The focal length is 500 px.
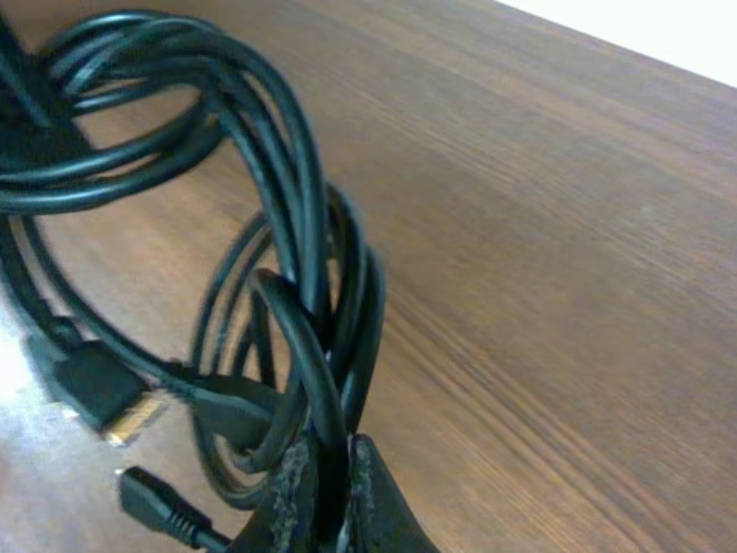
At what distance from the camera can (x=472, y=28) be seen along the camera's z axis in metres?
0.567

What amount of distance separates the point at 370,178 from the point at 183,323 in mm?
196

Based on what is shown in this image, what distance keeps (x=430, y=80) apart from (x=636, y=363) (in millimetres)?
334

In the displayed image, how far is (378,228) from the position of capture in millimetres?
402

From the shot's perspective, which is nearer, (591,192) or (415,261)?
(415,261)

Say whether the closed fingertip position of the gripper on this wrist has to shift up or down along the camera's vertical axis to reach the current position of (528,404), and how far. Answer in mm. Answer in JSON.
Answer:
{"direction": "down", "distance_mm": 45}

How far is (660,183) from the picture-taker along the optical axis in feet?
1.368

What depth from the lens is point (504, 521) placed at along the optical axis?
0.906 feet

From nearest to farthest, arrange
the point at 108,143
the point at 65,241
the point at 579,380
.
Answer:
the point at 579,380 → the point at 65,241 → the point at 108,143

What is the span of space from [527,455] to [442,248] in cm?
16.0

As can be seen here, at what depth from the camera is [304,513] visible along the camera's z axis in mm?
63

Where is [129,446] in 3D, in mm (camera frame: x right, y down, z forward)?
(-151, 107, 305)

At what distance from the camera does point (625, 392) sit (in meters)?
0.316

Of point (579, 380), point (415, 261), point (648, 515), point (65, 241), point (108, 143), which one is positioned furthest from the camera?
point (108, 143)

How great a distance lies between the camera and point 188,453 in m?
0.302

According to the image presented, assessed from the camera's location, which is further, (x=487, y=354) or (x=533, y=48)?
(x=533, y=48)

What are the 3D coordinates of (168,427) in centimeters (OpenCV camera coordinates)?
(-12.8, 9.7, 31.2)

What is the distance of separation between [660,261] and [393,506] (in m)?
0.373

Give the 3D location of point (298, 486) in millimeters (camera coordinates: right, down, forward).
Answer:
(-10, 30, 70)

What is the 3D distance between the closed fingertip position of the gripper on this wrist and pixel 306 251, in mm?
42

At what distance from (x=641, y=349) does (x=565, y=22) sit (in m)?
0.400

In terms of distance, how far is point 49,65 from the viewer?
0.148m

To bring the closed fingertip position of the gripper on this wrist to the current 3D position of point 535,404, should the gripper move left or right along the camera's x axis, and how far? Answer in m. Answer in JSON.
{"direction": "right", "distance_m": 0.108}

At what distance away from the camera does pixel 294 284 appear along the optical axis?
0.350 feet

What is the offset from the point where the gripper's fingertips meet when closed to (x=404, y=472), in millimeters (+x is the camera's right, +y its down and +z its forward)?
(26, 80, 198)

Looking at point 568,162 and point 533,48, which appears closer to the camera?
point 568,162

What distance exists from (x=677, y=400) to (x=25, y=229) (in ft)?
1.156
